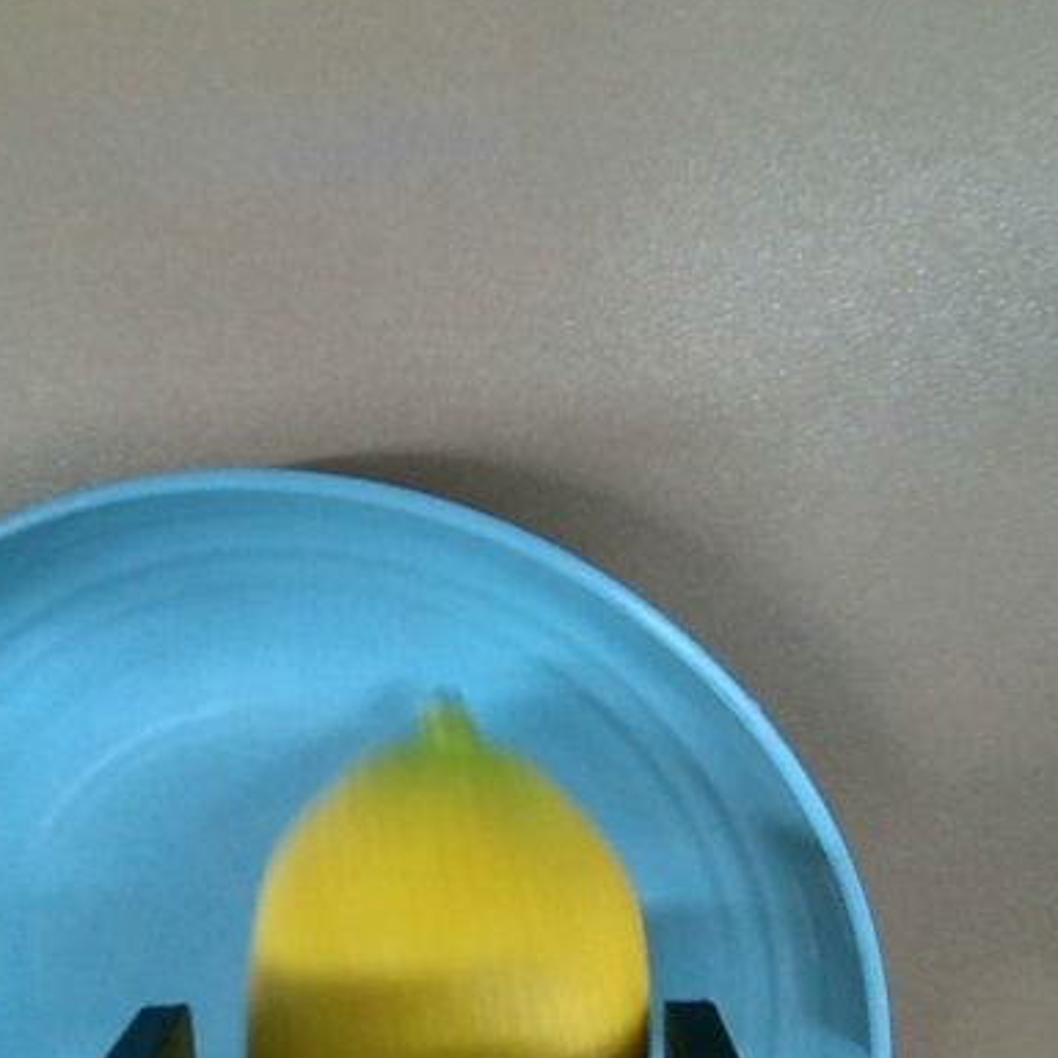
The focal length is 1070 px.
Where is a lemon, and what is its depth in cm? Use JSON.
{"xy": [444, 1020], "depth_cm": 13.7}
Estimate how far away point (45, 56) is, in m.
0.171
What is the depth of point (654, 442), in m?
0.177
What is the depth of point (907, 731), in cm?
18.4
